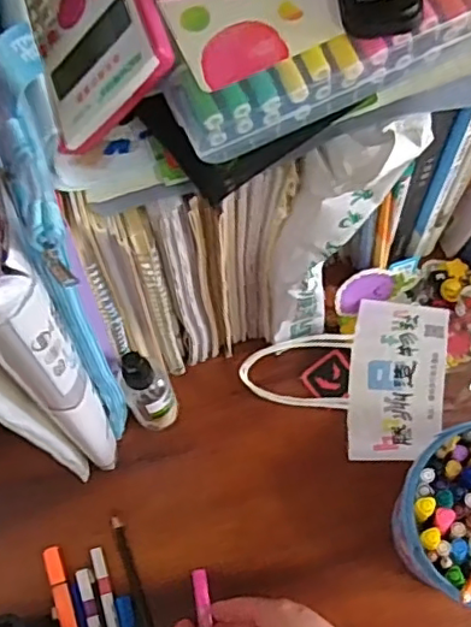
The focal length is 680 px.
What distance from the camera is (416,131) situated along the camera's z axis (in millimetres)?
374

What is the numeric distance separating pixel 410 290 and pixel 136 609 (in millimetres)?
379

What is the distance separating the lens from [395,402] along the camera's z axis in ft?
1.821

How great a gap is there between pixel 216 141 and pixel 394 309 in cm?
28.7

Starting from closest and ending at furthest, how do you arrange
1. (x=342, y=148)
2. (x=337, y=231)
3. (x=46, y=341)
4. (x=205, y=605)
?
1. (x=46, y=341)
2. (x=342, y=148)
3. (x=337, y=231)
4. (x=205, y=605)

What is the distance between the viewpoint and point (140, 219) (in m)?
0.395

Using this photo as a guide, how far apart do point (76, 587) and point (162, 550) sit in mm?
75

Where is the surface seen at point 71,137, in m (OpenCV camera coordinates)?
(-0.084, -0.089, 0.375)

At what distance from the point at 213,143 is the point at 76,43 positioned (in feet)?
0.292

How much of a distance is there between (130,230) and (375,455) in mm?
302

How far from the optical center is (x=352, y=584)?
0.550 meters

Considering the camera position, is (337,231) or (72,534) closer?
(337,231)

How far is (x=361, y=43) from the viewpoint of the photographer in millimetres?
353

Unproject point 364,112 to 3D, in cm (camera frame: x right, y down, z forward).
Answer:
(7.1, -10.7, 38.2)

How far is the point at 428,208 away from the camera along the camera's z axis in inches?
22.08

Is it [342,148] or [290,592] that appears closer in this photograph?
[342,148]

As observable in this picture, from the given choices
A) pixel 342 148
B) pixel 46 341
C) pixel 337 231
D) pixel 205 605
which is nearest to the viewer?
pixel 46 341

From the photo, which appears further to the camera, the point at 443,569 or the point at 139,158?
the point at 443,569

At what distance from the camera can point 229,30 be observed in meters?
0.353

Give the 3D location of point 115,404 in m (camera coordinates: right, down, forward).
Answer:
(-0.091, 0.072, 0.519)

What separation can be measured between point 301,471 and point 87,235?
0.972ft

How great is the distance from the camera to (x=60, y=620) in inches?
21.13

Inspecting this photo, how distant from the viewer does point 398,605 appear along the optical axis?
1.769ft
